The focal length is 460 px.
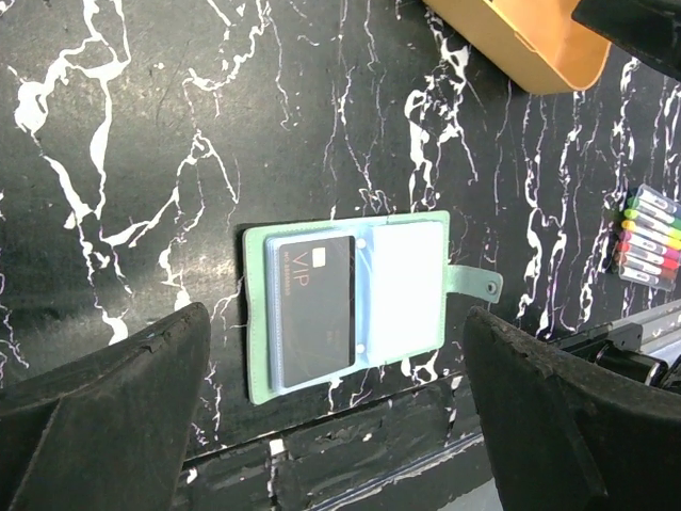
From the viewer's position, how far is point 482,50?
318 mm

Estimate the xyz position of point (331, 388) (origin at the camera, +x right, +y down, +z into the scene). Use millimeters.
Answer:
(-6, 89, 306)

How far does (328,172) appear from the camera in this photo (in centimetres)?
27.8

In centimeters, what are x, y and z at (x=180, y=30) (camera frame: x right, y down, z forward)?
(-7.6, -10.7, 21.9)

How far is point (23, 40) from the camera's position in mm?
187

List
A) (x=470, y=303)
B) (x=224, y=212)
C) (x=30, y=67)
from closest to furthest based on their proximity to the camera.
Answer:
1. (x=30, y=67)
2. (x=224, y=212)
3. (x=470, y=303)

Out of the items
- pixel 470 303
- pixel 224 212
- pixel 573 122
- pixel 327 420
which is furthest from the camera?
pixel 573 122

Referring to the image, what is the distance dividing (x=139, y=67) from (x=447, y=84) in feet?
0.666

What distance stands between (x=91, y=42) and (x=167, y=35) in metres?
0.034

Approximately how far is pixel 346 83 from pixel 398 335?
168 millimetres

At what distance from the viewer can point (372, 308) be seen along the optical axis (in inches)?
11.93

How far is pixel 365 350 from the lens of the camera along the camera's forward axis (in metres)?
0.305

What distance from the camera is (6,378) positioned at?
201 mm

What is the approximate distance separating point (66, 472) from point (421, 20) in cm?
31.0

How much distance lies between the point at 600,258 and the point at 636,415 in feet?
1.591

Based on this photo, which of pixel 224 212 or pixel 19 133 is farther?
pixel 224 212

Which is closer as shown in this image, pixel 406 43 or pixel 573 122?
pixel 406 43

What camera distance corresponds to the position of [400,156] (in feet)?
1.010

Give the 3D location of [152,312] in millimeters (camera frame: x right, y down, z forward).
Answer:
(-95, 29, 233)

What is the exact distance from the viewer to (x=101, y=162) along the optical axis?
21.0 centimetres

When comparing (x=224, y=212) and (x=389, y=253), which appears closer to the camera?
(x=224, y=212)

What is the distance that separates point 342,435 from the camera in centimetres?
32.2

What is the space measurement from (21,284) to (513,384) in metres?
0.203
